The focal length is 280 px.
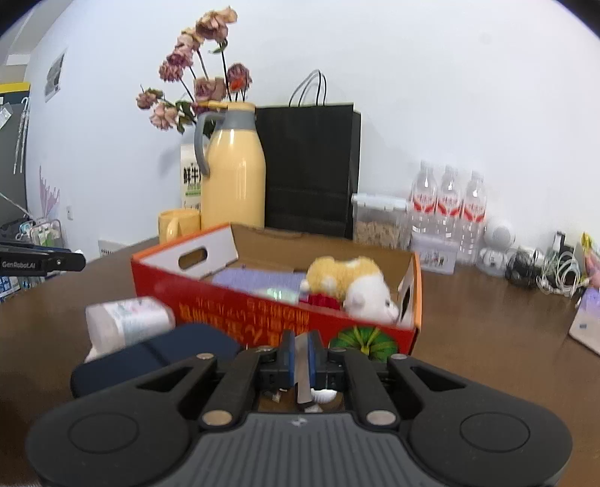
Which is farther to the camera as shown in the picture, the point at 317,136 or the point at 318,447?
the point at 317,136

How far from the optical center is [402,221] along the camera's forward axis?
0.540 metres

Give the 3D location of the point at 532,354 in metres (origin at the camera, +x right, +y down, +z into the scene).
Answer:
(0.308, 0.111, 0.261)

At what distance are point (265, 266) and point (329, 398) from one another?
31.4 centimetres

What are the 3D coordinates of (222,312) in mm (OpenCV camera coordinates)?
(-76, 41, 263)

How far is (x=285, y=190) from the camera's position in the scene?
24.70 inches

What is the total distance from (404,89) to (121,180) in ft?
3.656

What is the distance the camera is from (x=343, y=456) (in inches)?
1.74

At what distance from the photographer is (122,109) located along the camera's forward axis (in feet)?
2.834

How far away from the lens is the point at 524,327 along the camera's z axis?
1.068 ft

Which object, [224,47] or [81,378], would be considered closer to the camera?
[81,378]

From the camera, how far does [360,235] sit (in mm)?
579

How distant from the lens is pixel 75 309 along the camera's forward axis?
0.304 meters

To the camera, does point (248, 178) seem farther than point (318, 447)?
Yes

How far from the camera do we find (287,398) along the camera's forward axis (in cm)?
21.5

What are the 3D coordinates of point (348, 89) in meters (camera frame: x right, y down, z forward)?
(0.122, -0.460, 0.592)

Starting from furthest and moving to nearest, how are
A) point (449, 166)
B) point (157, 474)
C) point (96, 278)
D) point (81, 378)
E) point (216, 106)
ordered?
point (449, 166) → point (216, 106) → point (96, 278) → point (81, 378) → point (157, 474)

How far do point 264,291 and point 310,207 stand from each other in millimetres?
296

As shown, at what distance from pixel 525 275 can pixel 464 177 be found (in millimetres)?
279

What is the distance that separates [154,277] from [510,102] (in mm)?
823

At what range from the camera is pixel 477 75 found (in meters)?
0.456

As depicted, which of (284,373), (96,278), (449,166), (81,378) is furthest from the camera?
(449,166)

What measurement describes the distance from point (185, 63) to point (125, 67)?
73.6 centimetres
